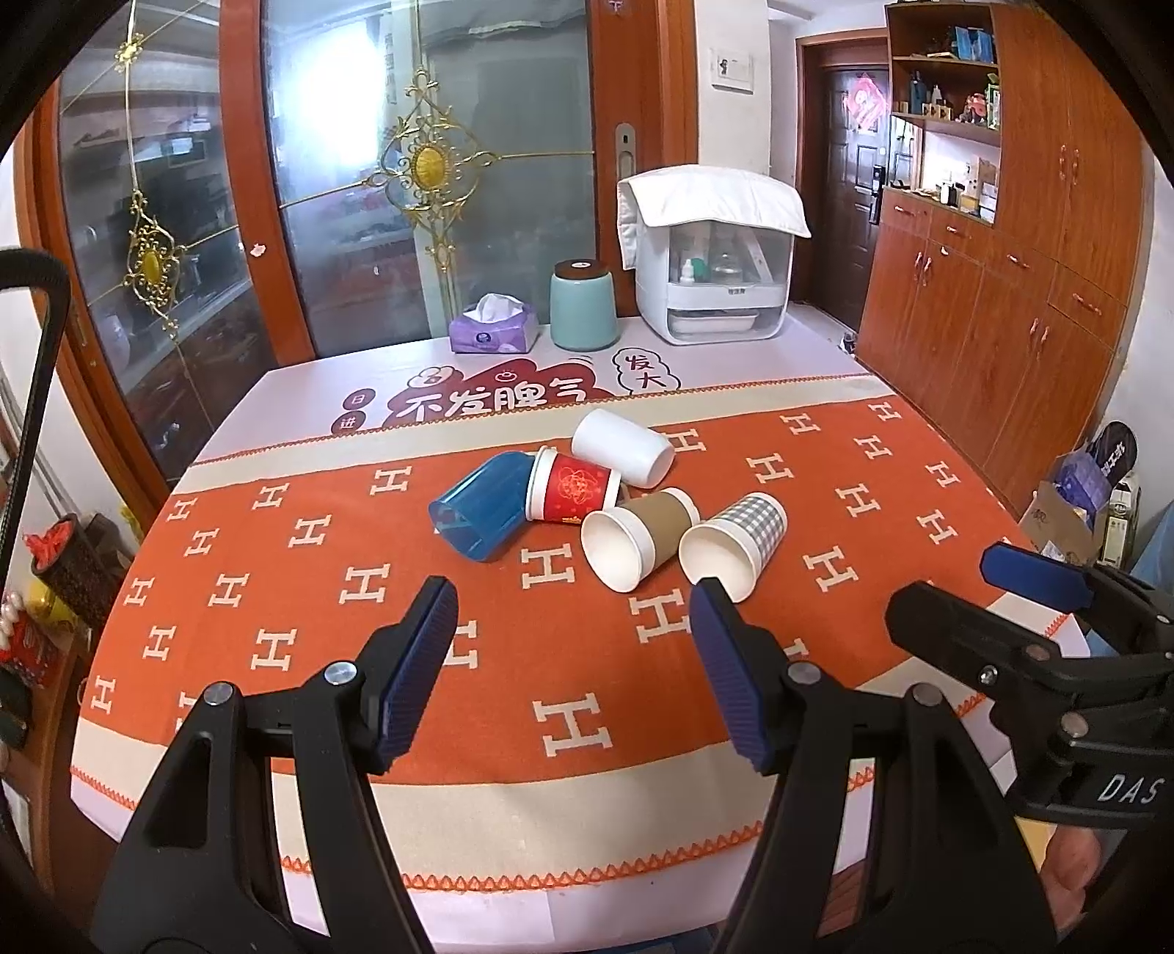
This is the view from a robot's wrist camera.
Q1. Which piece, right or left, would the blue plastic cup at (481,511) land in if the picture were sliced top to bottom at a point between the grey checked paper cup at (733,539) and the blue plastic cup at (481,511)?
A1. left

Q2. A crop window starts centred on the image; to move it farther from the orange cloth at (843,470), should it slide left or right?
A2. left

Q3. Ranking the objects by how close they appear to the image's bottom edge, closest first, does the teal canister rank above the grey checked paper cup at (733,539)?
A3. no

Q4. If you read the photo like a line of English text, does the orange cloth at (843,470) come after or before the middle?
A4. after

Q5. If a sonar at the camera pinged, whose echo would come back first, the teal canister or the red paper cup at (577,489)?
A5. the red paper cup

